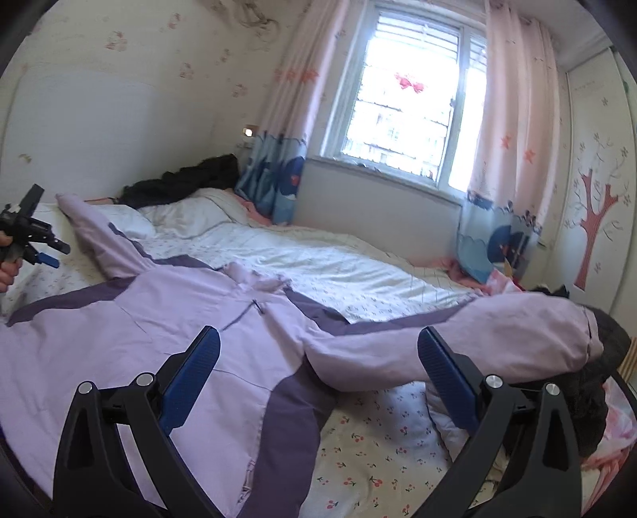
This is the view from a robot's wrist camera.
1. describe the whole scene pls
It's a bedroom with a bed pushed near a bright window and patterned curtains on either side. A garment is laid across the bedding with its sleeves out, and dark clothing sits at the edges of the bed. Black gripper jaws with blue pads reach in from the bottom, and a hand holding another black device shows at the left.
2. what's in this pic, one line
A lilac jacket with darker purple panels is spread out on a bed by a window, with black gripper jaws in the foreground.
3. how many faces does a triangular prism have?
A triangular prism has five faces.
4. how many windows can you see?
One window
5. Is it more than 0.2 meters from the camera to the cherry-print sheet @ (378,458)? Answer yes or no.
yes
